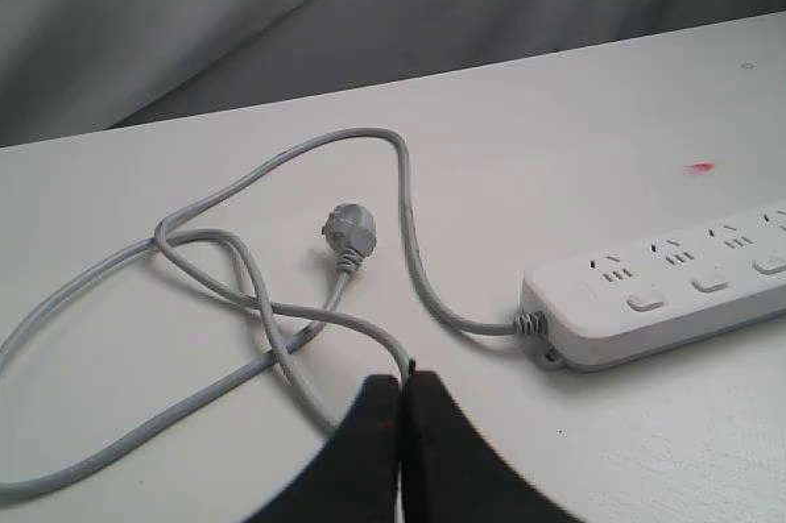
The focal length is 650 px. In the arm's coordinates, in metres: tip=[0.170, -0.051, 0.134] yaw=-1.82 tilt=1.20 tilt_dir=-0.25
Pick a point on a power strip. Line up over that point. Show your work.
Power strip: pixel (631, 301)
Spot straight below the gripper: below the picture
Offset right in the picture: about 0.122 m
Offset up in the picture: about 0.181 m
Picture right, in the arm's axes = (cos(yaw), sin(yaw)) = (cos(-1.82), sin(-1.82)) = (-0.247, -0.969)
Picture up, in the arm's axes = (-sin(yaw), cos(yaw)) = (0.969, -0.247)
Move = offset right * picture right + offset up * picture up = 0.122 * (-0.247, -0.969) + 0.181 * (0.969, -0.247) = (0.145, -0.163) m
Goal = tip + move = (0.170, -0.051) + (0.145, -0.163) = (0.315, -0.214) m
Length of the move = sqrt(0.145^2 + (-0.163)^2) = 0.218 m
Lined up already (within 0.02 m)? 0.218 >= 0.02, so no
